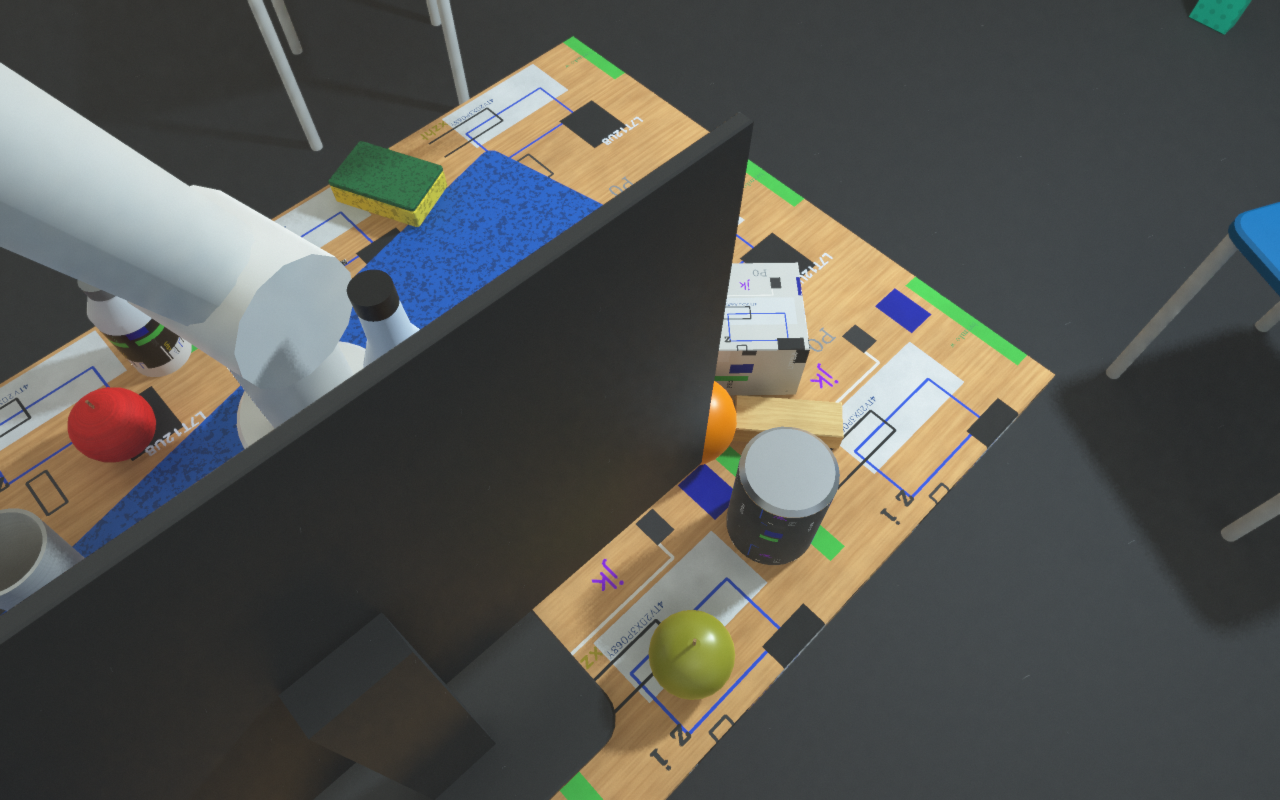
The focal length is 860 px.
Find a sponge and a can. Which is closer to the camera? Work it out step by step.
Sponge: pixel (388, 183), depth ≈ 87.4 cm
Can: pixel (781, 494), depth ≈ 61.6 cm
Comparison: 61.6 < 87.4
Closer: can
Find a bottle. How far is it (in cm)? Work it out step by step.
Position in the image: (136, 334)
Edge pixels: (87, 305), (179, 367)
Apparent size = √((179 - 87)² + (367 - 305)²) = 111 px
Physical size ≈ 9.4 cm
Distance = focal length × physical size / apparent size = 860 × 9.4 / 111 = 72.8 cm
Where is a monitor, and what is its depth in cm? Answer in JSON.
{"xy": [402, 536], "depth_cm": 36.8}
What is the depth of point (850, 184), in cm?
207.4
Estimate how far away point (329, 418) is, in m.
0.278
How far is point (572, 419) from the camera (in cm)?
41.2
